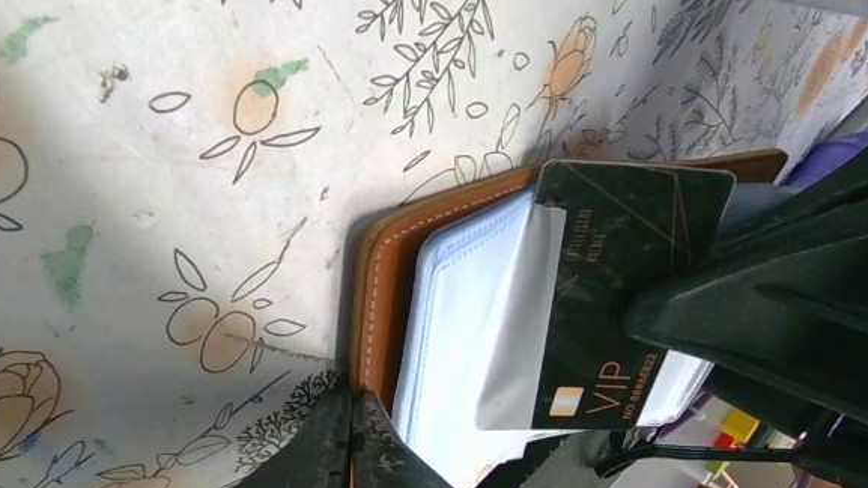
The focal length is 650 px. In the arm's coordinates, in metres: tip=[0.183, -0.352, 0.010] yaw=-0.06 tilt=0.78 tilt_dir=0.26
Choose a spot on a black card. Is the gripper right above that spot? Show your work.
Black card: at (643, 211)
Going straight down, the gripper lands at: (337, 394)
Error right in the picture ≈ 0.086 m
Error up in the picture ≈ 0.027 m
Picture right, in the arm's axes = (cos(yaw), sin(yaw)) = (cos(-0.06), sin(-0.06)) = (0.998, -0.060)
Picture up, in the arm's axes = (-sin(yaw), cos(yaw)) = (0.060, 0.998)
Move = error right × picture right + error up × picture up = 0.086 × (0.998, -0.060) + 0.027 × (0.060, 0.998) = (0.087, 0.022) m
New position = tip + move = (0.183, -0.352) + (0.087, 0.022) = (0.270, -0.330) m
Distance to move = √(0.087² + 0.022²) = 0.090 m
Lined up (within 0.02 m)? 0.090 ≥ 0.02, so no
